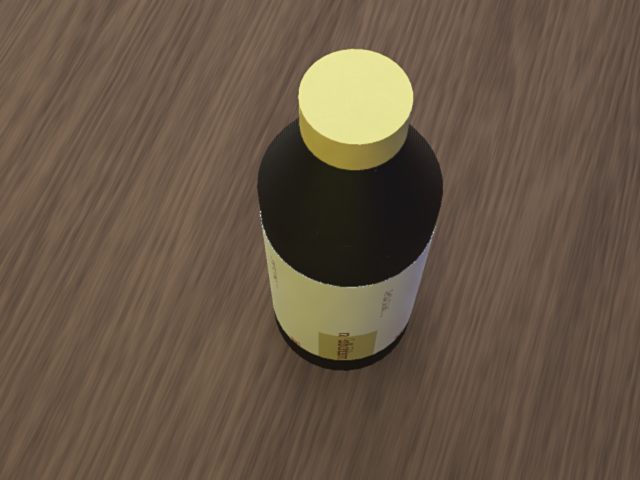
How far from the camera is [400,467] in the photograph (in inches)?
13.03

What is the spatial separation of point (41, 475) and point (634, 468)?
0.761 ft

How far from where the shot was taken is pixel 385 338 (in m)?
0.324

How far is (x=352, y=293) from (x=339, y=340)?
0.155ft

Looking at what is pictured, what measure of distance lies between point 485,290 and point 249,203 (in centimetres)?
11.1

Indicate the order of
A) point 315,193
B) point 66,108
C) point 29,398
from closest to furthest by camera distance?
point 315,193 < point 29,398 < point 66,108

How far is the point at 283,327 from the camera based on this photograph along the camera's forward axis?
337mm

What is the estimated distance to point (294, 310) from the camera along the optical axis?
0.303m

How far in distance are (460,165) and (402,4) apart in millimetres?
97

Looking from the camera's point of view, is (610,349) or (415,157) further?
(610,349)

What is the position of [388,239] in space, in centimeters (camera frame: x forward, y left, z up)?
(24.7, -2.0, 0.0)

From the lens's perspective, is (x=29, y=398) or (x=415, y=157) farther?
(x=29, y=398)

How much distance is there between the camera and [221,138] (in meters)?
0.396

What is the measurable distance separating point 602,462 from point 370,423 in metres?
0.092

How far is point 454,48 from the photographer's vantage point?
1.371ft

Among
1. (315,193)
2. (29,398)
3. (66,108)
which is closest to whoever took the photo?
(315,193)

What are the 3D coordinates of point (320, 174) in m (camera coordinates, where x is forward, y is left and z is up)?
(0.235, 0.000, 0.018)

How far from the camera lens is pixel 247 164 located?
0.390 m

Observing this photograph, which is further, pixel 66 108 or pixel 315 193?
pixel 66 108

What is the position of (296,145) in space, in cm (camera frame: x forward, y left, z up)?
(24.1, 0.7, 2.7)

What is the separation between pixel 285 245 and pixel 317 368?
4.18 inches

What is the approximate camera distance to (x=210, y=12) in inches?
16.83

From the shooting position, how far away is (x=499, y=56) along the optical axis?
41.6 cm
